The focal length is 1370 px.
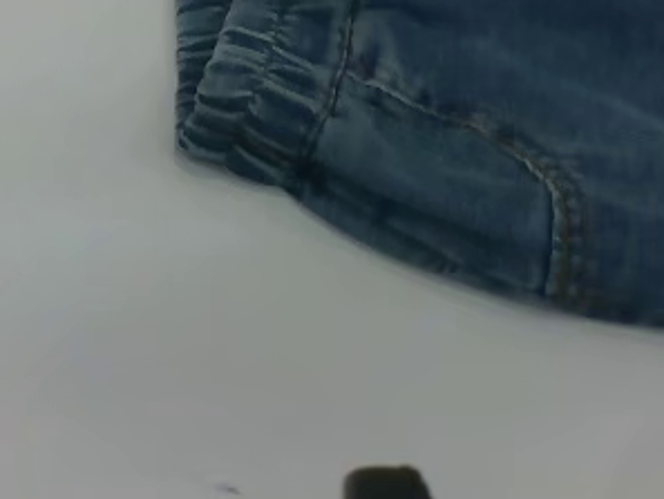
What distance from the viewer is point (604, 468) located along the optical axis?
1.362 ft

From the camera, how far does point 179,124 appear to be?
1.505 ft

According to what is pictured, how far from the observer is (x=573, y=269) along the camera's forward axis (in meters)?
0.44

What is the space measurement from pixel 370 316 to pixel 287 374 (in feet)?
0.11

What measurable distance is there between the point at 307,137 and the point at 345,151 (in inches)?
0.53

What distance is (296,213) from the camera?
45.4 cm

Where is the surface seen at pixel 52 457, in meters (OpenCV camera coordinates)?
(-0.083, 0.062, 0.403)

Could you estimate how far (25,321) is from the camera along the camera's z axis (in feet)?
1.40

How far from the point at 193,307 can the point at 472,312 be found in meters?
0.09

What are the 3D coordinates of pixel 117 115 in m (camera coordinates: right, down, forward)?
(-0.074, -0.047, 0.469)

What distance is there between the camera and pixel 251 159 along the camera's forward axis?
1.487 feet

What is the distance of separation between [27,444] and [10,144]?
111 millimetres

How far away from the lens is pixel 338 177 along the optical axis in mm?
451

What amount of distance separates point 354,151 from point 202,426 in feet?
0.34

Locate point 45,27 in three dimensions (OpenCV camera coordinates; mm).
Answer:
(-102, -79, 484)

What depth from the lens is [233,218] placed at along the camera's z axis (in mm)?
452

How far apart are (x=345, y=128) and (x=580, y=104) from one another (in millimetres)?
79

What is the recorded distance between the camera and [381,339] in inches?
17.05
